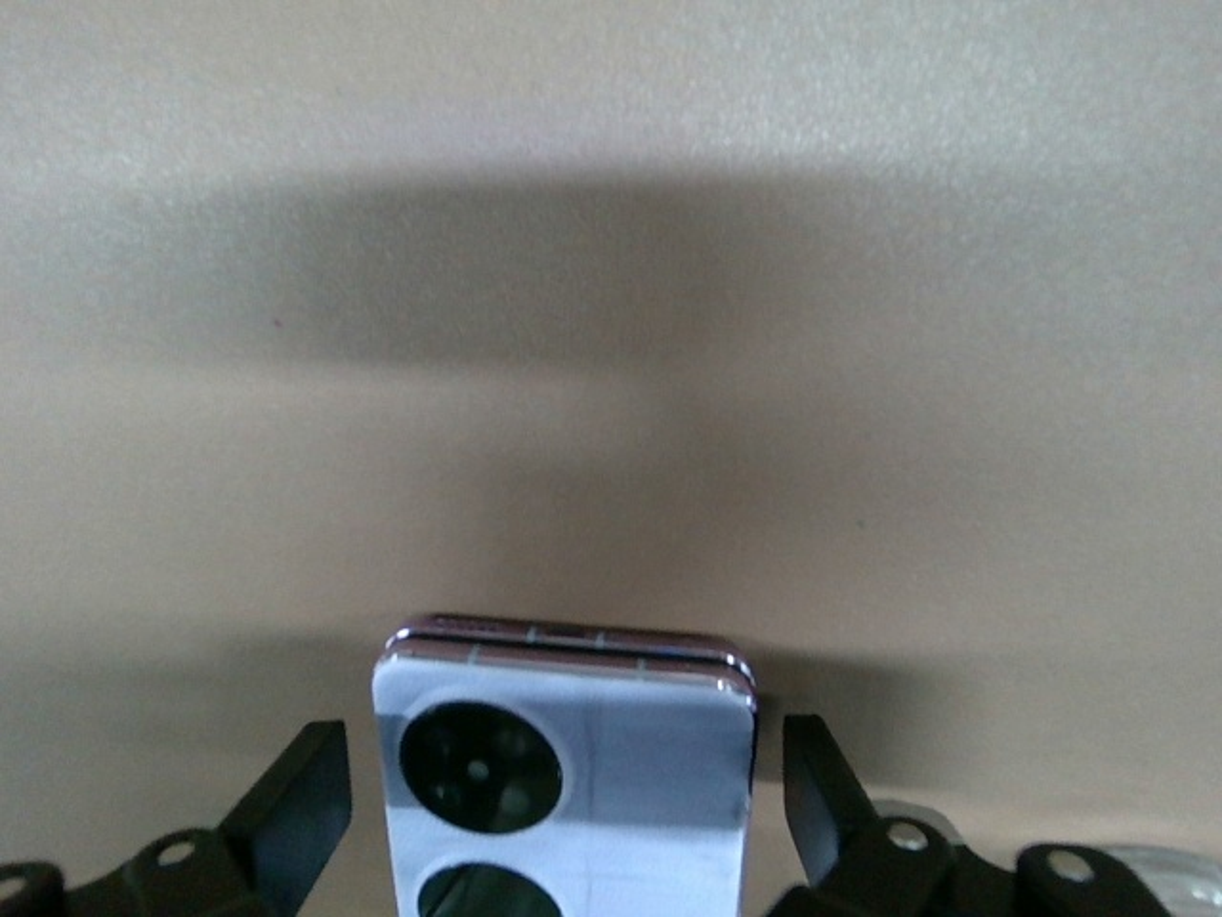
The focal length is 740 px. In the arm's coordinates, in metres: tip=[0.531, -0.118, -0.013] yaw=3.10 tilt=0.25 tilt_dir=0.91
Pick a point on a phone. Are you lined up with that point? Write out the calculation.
Phone: pixel (566, 763)
Where the gripper would land: (566, 730)
Error right in the image: about 0.005 m
Error up in the image: about 0.014 m, ignoring height (the point only appears below the landing spot because of the viewpoint)
Image right, in the arm's axes = (cos(yaw), sin(yaw)) = (cos(3.10), sin(3.10)) = (-0.999, 0.042)
Image up, in the arm's axes = (-sin(yaw), cos(yaw)) = (-0.042, -0.999)
Move = error right * image right + error up * image up = 0.005 * (-0.999, 0.042) + 0.014 * (-0.042, -0.999) = (-0.006, -0.014) m
New position = tip + move = (0.531, -0.118) + (-0.006, -0.014) = (0.525, -0.132) m
Distance to move = sqrt((-0.006)^2 + (-0.014)^2) = 0.015 m
Lined up (within 0.02 m)? 0.015 < 0.02, so yes
